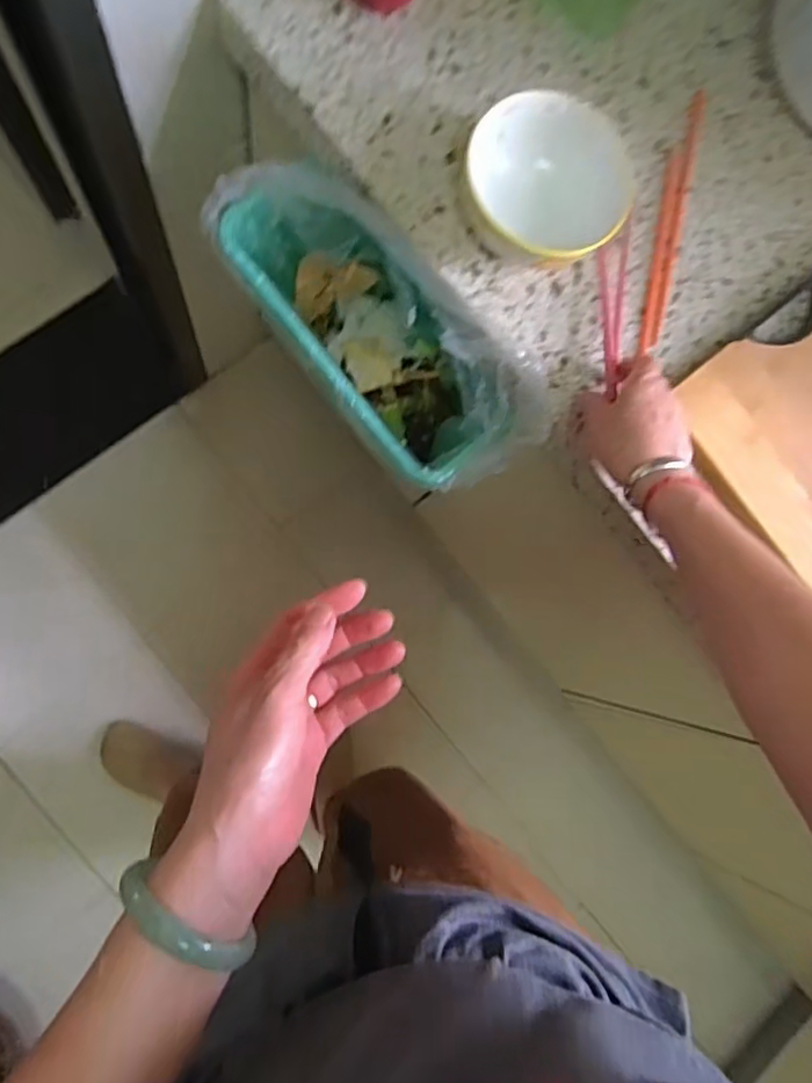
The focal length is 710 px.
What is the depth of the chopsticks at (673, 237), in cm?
61.1
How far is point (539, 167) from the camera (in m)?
0.520
